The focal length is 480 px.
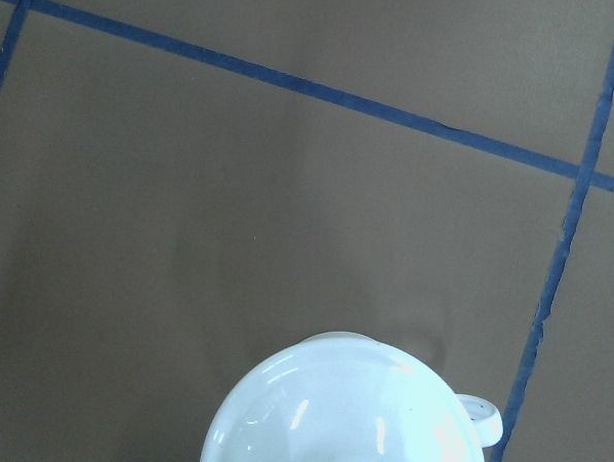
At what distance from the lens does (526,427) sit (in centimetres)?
30.9

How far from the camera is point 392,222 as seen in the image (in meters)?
0.314

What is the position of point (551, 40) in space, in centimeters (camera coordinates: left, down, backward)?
(-16.3, -12.7, -31.5)

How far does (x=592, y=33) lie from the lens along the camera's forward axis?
31.4cm

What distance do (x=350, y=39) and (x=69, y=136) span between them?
0.199 metres

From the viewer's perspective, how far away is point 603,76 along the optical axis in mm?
313

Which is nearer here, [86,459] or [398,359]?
[398,359]

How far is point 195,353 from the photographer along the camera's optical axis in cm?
31.5

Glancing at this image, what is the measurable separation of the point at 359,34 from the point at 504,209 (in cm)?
15.1

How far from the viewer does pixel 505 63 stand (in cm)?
31.5

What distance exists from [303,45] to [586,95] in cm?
19.1

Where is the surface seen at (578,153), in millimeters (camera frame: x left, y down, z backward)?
(-180, -51, -312)

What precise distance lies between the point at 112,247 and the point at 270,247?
105 mm

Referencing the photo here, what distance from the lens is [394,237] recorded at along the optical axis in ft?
1.030

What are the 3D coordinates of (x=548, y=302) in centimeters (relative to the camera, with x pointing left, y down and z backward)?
(-15.9, 4.7, -31.1)

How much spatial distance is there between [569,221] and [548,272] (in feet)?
0.120

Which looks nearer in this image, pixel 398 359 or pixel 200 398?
pixel 398 359

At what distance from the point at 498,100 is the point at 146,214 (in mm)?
246

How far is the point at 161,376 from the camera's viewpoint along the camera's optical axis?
1.035 ft

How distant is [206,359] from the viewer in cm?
31.5
